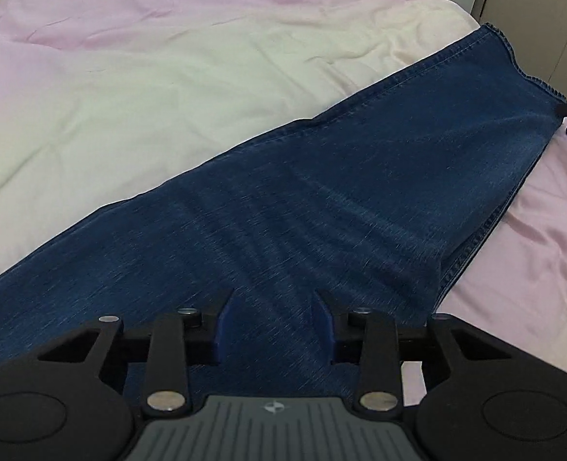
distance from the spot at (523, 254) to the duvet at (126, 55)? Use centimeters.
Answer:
about 42.7 centimeters
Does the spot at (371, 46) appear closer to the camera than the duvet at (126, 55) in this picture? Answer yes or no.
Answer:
no
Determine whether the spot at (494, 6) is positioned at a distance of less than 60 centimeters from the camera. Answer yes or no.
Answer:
no
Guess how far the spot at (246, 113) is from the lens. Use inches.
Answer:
about 11.6 inches
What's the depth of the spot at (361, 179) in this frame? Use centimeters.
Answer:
about 26.5 centimeters
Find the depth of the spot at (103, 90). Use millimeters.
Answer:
about 294 millimeters
